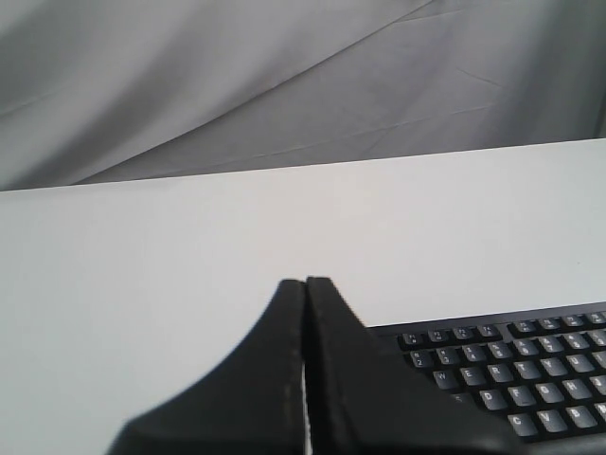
* **front-most of the spot at pixel (x=583, y=245), the spot at pixel (x=76, y=222):** spot at pixel (x=583, y=245)
* **the spot at pixel (x=427, y=252) observed depth (centimetres):** 46.4
* **line length the spot at pixel (x=344, y=202) to the spot at pixel (x=517, y=318) (centimetres):** 24.3
* **nearer of the spot at pixel (x=517, y=318) and the spot at pixel (x=254, y=173):** spot at pixel (x=517, y=318)
